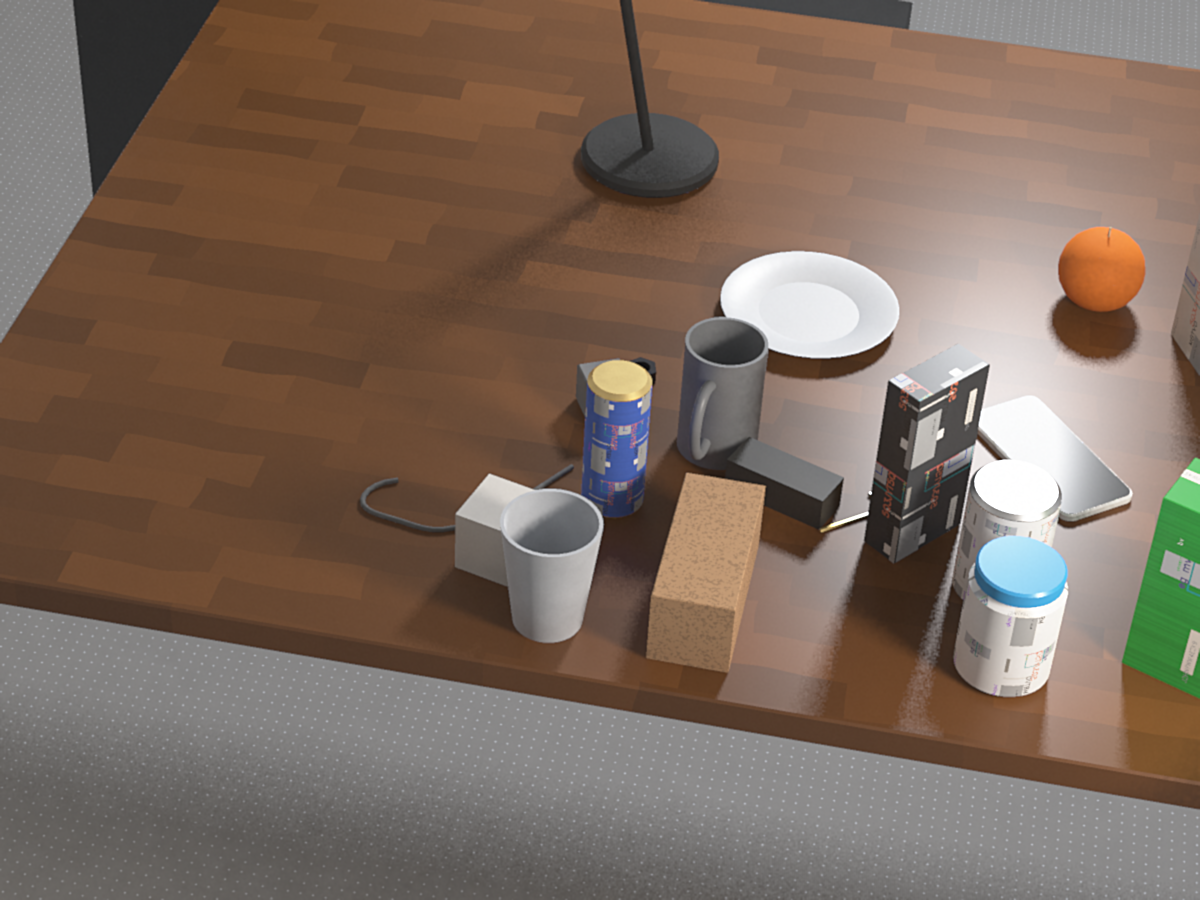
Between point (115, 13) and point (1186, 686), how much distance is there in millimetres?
1851

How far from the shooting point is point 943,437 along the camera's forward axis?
200.4 cm

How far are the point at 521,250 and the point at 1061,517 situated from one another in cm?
59.8

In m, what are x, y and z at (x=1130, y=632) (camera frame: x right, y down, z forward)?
(0.421, 0.145, 1.958)

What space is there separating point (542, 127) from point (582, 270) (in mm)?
255

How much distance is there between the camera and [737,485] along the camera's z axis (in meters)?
2.02

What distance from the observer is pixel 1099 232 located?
2.32 metres

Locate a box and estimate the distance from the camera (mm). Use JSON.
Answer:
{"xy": [925, 452], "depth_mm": 1997}

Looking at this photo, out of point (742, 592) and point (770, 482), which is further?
point (770, 482)

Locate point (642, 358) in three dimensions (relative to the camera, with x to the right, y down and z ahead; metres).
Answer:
(0.039, -0.083, 2.239)

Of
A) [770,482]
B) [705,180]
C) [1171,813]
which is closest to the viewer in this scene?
[770,482]

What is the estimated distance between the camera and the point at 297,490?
82.59 inches

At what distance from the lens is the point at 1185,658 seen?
1.94 m

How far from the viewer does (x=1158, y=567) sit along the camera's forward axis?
1907 mm

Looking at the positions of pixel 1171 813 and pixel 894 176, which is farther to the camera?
pixel 1171 813

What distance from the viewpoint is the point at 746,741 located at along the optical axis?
3143mm

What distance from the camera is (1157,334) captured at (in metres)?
2.33

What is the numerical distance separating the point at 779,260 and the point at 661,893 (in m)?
0.92
